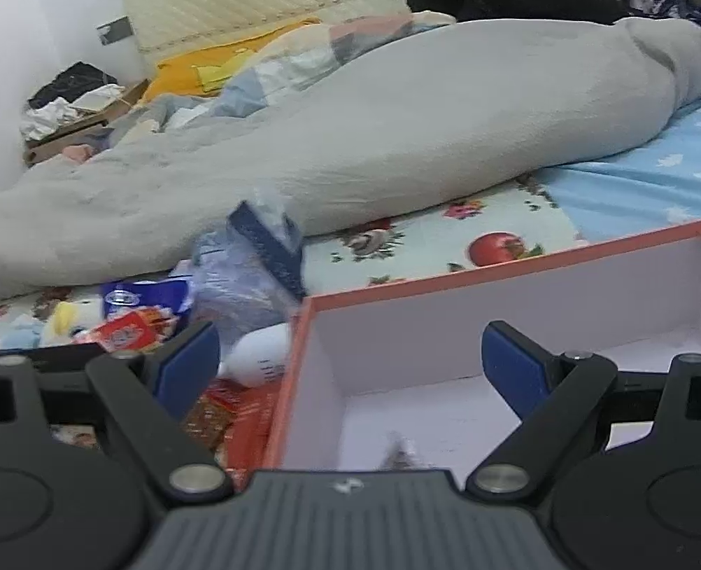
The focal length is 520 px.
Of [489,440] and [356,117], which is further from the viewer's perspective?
[356,117]

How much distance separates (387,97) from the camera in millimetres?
792

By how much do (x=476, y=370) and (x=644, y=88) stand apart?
0.541 metres

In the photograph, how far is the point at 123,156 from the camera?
34.52 inches

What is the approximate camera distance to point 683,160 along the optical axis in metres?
0.609

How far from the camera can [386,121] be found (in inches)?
29.25

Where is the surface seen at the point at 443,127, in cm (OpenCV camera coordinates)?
(12.8, -21.3, 68.2)

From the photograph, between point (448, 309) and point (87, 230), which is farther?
point (87, 230)

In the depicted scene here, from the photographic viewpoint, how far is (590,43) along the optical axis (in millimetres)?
722

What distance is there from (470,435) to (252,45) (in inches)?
65.84

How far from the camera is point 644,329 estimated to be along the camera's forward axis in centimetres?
40.1

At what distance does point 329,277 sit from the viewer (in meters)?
0.619

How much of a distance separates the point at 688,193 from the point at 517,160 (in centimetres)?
23.5

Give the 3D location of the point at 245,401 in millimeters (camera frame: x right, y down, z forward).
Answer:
(-95, 109, 464)

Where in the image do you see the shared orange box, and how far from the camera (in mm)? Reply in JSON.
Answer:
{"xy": [554, 262], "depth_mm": 373}

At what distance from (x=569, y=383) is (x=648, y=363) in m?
0.381

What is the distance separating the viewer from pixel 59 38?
187.7 cm

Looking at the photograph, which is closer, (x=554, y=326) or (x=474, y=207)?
(x=554, y=326)
